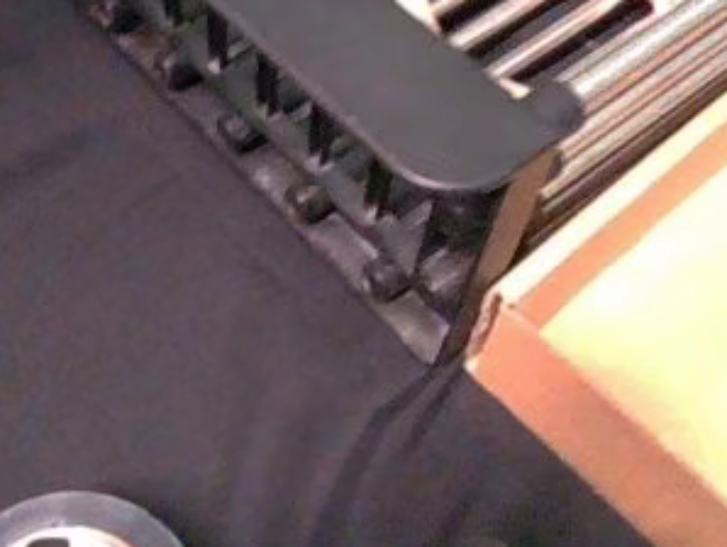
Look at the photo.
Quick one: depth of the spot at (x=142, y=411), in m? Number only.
0.239
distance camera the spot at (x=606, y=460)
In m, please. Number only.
0.231
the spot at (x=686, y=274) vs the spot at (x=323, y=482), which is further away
spot at (x=686, y=274)
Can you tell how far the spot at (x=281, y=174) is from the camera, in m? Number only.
0.275
